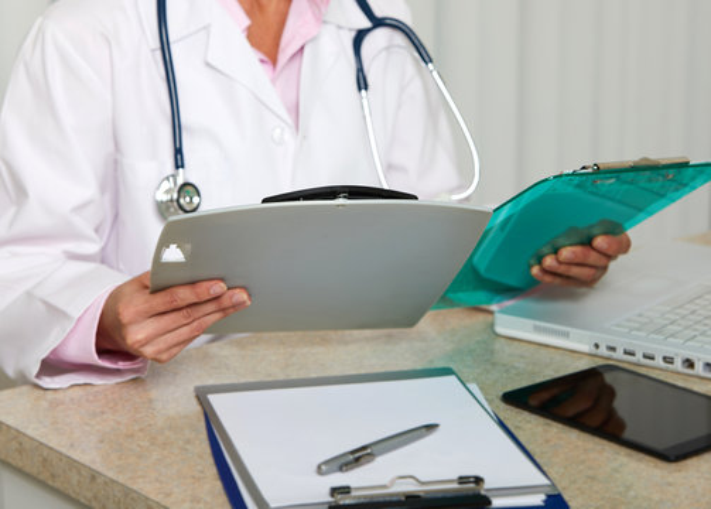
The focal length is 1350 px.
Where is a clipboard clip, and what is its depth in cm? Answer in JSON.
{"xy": [339, 194], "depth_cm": 97.1}
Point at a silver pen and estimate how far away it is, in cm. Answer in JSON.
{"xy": [373, 450], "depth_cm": 88.7}
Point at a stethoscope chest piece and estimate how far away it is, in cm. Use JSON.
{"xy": [177, 197], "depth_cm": 125.2}
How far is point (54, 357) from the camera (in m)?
1.092
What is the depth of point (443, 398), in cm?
98.5
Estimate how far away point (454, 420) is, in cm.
94.3
